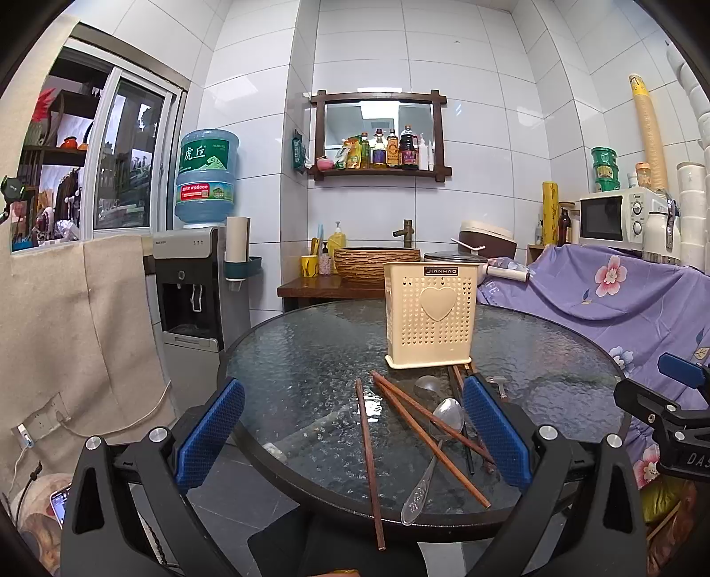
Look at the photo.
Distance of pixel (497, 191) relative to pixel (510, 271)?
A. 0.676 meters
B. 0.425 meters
A.
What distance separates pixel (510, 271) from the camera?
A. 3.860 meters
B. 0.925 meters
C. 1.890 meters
B.
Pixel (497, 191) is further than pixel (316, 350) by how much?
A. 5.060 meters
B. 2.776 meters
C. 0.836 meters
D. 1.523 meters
C.
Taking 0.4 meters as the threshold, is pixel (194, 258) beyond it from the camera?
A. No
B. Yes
B.
